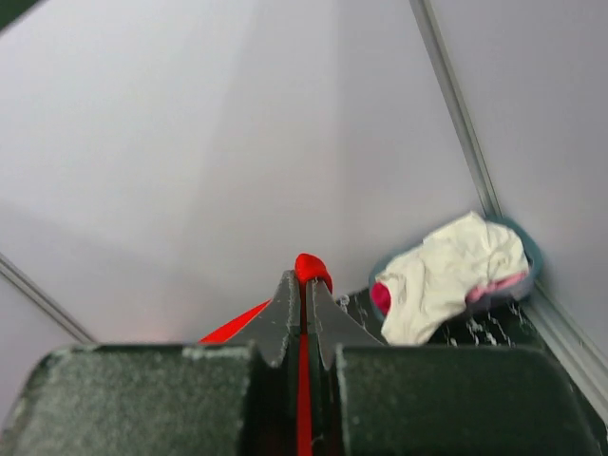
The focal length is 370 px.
- I want to know how far the surface at 123,318 is from the camera.
- about 109.3 cm
- I want to know how far the surface at 123,107 is from the camera.
- about 78.4 cm
- I want to know how far the surface at 92,47 is from the camera.
- about 72.4 cm
- I want to know how far the surface at 47,183 is from the camera.
- about 87.0 cm
- I want to know how far the surface at 261,193 is from the camera.
- about 89.2 cm
